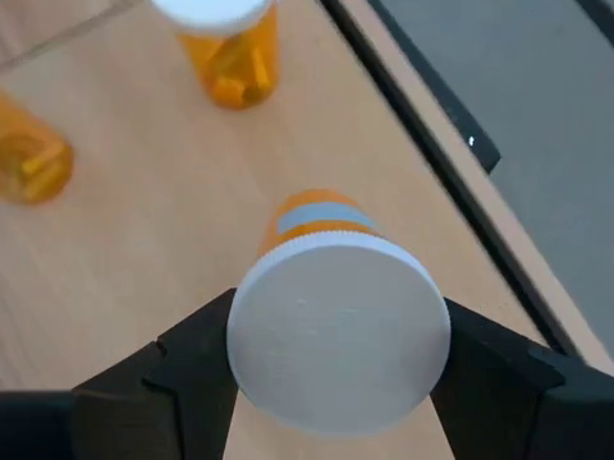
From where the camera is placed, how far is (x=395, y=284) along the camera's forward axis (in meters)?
0.081

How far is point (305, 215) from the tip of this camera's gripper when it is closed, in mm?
25

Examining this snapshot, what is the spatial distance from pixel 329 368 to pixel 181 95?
0.532ft

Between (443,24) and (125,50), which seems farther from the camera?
(443,24)

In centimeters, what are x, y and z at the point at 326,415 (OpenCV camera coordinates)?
(0.4, 3.9, 8.6)

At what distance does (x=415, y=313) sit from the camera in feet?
0.273

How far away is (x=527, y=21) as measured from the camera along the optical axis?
47.62 inches

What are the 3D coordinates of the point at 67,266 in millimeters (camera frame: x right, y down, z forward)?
(-109, 17, 185)

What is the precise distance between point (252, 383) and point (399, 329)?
1.24 inches

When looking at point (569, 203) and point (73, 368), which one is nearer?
point (73, 368)

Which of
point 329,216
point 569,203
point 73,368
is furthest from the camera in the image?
point 569,203

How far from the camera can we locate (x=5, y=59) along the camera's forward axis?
250 millimetres

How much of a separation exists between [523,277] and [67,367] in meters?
0.213

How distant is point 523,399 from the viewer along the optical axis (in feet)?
0.211

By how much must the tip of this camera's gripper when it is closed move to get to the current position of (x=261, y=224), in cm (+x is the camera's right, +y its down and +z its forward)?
(-2.7, -2.2, 8.0)

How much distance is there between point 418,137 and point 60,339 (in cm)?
19.3

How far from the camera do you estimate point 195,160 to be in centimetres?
19.4

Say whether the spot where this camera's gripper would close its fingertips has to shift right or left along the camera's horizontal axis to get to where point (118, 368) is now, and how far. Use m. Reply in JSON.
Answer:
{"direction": "left", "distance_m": 0.036}

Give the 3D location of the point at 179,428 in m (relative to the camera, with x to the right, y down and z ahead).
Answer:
(-0.019, 0.029, 0.060)

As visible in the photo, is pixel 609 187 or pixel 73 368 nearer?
pixel 73 368

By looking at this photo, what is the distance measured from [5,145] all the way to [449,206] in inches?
7.07

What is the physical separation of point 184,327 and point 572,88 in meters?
1.394

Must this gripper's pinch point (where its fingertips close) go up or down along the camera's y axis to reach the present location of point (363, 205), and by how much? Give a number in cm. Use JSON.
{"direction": "up", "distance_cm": 3.0}

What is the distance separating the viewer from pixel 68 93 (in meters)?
0.199

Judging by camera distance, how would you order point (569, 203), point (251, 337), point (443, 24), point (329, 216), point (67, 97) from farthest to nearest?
1. point (443, 24)
2. point (569, 203)
3. point (67, 97)
4. point (329, 216)
5. point (251, 337)

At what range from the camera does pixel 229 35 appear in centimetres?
14.0

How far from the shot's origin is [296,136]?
0.644 ft
